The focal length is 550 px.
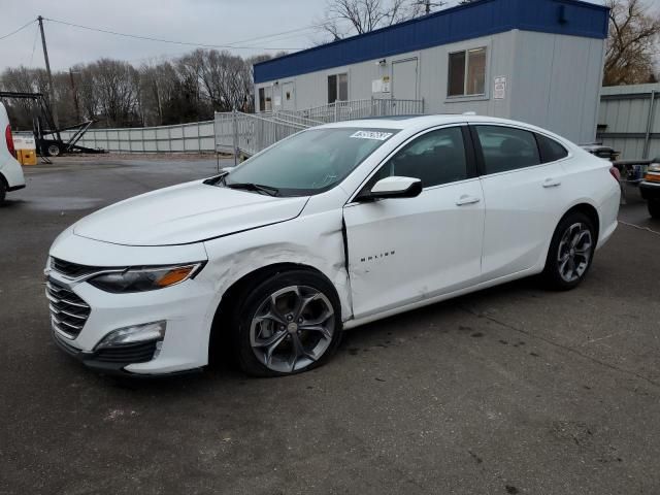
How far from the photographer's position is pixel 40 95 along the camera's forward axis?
76.2 feet

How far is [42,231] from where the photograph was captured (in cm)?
824

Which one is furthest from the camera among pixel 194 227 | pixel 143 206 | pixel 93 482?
pixel 143 206

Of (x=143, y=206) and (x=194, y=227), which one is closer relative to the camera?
(x=194, y=227)

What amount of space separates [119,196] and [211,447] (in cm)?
1046

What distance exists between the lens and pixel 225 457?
268 cm

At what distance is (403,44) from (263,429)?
47.0 ft

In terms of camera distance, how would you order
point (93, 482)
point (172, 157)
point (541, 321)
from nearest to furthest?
point (93, 482)
point (541, 321)
point (172, 157)

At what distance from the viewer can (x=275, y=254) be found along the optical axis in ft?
10.6

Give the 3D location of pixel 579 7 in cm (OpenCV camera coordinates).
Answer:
(590, -568, 1312)

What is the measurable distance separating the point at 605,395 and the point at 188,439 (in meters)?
2.37

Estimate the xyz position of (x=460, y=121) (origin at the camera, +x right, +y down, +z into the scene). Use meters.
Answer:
(1.01, -0.98, 4.29)

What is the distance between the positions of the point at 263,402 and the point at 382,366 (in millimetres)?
859

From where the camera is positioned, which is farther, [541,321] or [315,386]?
[541,321]

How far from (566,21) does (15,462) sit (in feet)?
45.5

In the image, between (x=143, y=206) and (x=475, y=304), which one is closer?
(x=143, y=206)

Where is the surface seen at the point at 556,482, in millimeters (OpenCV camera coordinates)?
(1011, 1048, 2473)

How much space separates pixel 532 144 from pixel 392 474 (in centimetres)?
329

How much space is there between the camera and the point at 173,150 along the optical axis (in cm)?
3756

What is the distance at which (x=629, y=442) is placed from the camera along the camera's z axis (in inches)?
109

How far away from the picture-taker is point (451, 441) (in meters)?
2.78

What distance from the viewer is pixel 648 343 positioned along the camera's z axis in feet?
12.9

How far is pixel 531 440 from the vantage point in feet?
9.13
